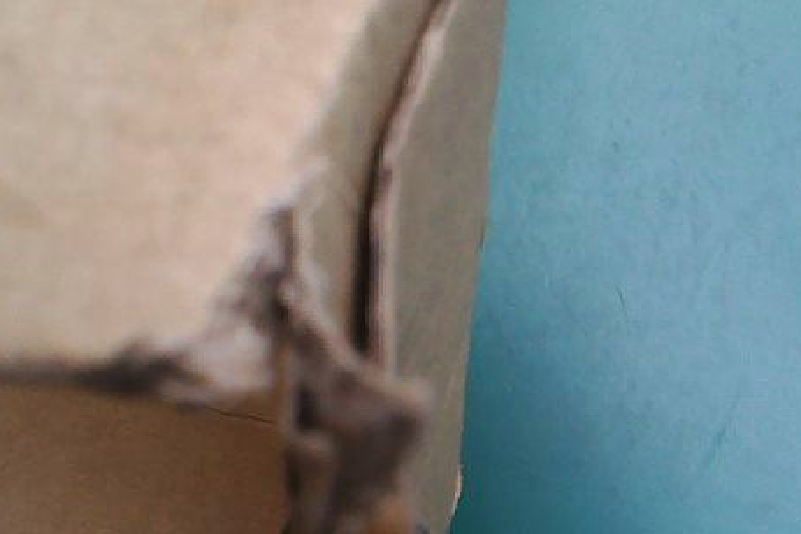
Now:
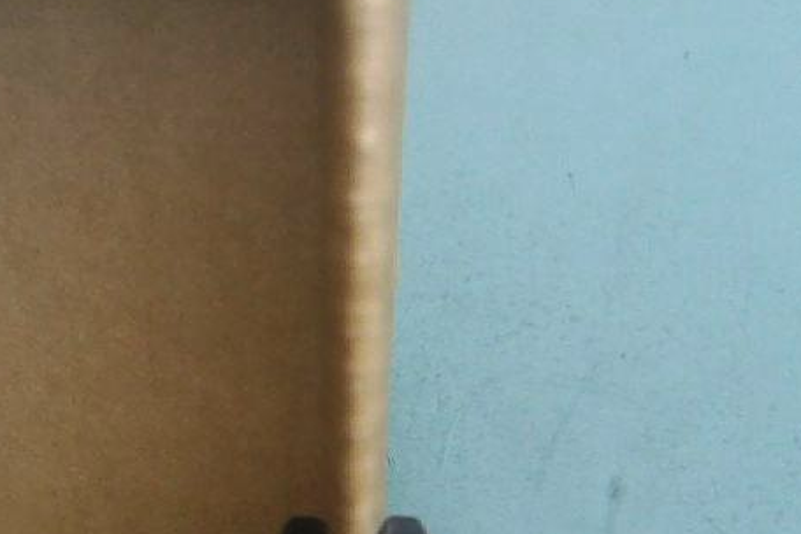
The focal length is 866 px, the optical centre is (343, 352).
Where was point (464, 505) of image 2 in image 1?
[716, 352]
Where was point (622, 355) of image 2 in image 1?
out of view
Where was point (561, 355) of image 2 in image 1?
out of view
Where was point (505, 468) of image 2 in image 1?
[777, 304]
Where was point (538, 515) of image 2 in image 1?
out of view
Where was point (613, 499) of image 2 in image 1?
out of view
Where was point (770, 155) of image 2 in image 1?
out of view
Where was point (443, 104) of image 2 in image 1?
out of view
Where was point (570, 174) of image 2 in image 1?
out of view
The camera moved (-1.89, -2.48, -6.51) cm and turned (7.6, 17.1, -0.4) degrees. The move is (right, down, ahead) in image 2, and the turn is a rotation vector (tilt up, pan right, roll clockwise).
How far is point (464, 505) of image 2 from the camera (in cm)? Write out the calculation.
Match in image 1: (716, 352)
Lens distortion: small
Corrected for the turn = (716, 352) rotated by (-7.6, -17.1, 0.4) degrees = (438, 466)
Shift in y = 466 - 505 = -39 px
Pixels from centre = 466 - 352 = 114 px
Depth = (focal length * move down - pixels from centre * move ahead) / shift = (866 * (-2.48) - 114 * (-6.51)) / (-39) = (-2147.68 - (-742.14)) / (-39) = -1405.54 / (-39) = 36.0 cm
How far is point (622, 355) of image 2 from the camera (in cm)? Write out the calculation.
Match in image 1: out of view, so can't triangulate
Depth by eye: about 38.6 cm
